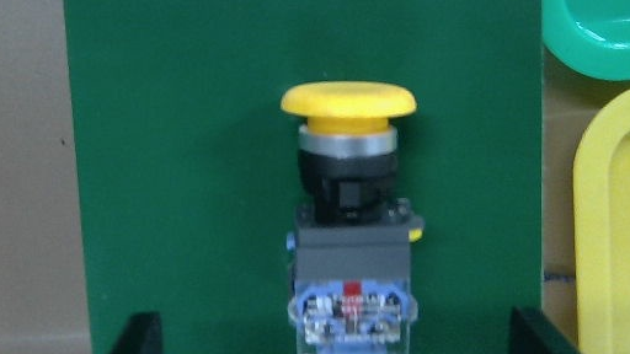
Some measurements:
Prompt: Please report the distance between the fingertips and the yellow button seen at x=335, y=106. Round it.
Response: 0.06 m

